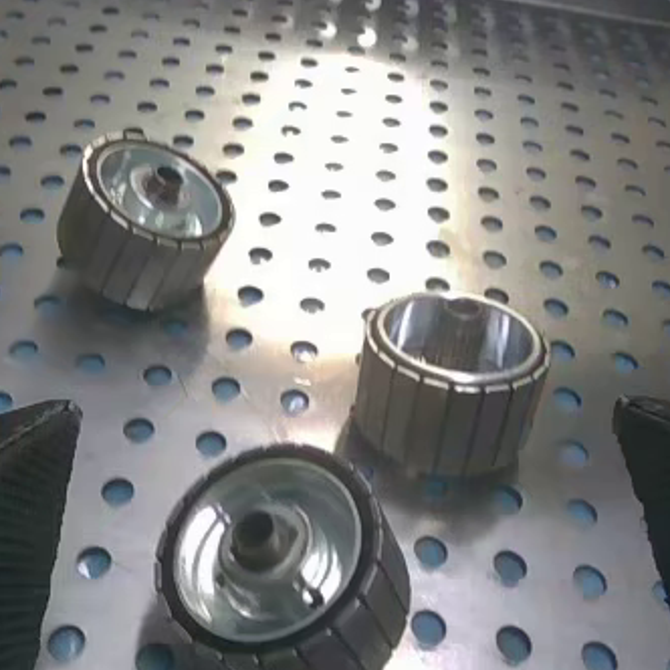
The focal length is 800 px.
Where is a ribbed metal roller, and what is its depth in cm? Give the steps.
Location: (281, 560)
Endpoints: (197, 482), (383, 667)
Size in the image = √((383 - 197)² + (667 - 482)²) = 262 px
Actual size ≈ 3.9 cm
Distance = focal length · actual size / size in the image = 800 · 3.9 / 262 = 11.9 cm
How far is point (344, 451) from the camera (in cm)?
16.0
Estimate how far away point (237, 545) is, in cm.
11.6
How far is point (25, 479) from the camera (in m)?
0.084
